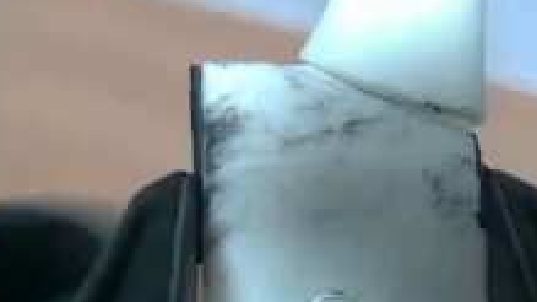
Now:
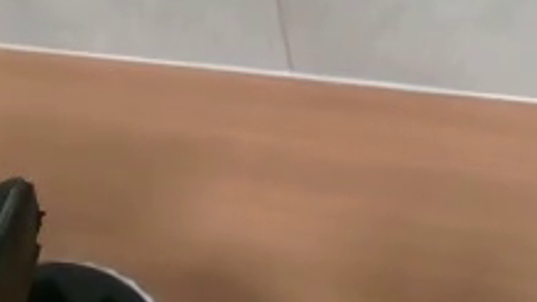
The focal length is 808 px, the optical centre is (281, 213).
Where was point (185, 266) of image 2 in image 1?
hidden
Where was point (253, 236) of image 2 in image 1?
hidden
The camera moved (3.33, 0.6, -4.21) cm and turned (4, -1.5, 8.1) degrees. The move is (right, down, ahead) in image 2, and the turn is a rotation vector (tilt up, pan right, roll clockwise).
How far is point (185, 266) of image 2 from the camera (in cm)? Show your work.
Match in image 1: hidden, so can't triangulate
Estimated depth ~ 63.6 cm
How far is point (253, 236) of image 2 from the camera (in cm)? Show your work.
Match in image 1: hidden, so can't triangulate
Estimated depth ~ 64.5 cm
